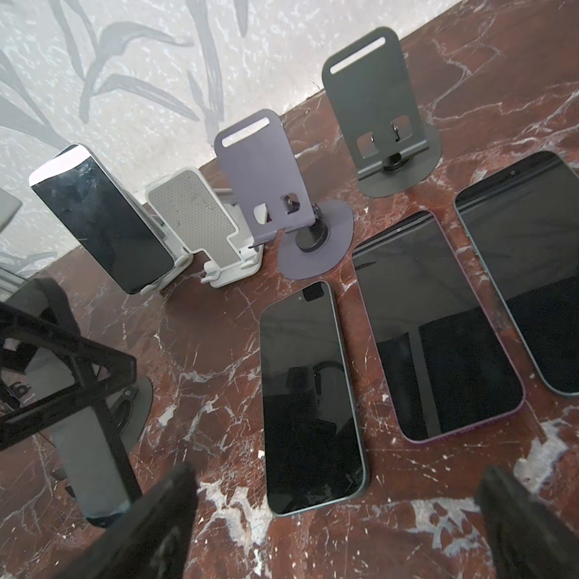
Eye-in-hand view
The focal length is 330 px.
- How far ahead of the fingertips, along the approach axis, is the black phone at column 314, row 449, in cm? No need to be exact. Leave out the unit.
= 8
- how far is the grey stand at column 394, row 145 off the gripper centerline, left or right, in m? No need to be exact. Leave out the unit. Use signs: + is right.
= +0.05
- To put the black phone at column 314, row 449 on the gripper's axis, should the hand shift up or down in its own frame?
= down
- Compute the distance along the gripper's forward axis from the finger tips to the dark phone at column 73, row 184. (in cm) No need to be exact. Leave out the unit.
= 29
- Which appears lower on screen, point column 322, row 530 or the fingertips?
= point column 322, row 530
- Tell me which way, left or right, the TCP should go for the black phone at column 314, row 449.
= left
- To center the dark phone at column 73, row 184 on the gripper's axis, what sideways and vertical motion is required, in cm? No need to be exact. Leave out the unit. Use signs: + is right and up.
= -26, +3
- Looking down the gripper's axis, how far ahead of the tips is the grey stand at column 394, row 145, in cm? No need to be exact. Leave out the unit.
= 22
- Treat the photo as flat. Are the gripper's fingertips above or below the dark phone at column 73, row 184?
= below
